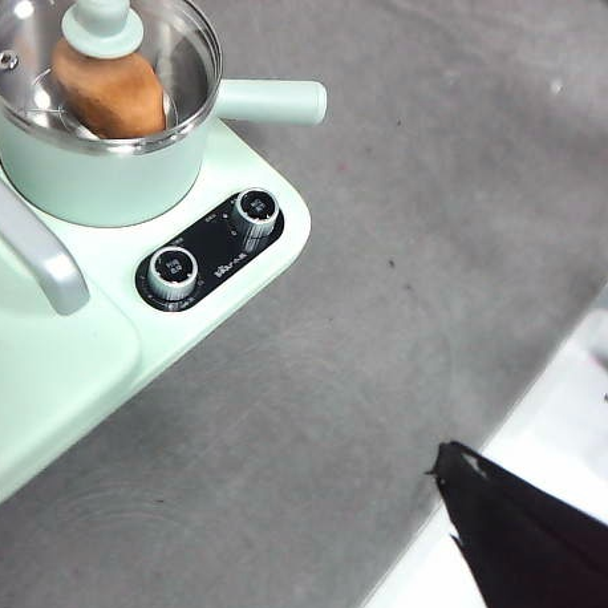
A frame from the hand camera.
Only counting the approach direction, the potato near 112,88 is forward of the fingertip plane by thirty-one centimetres.
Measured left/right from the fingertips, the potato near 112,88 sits seven centimetres left.
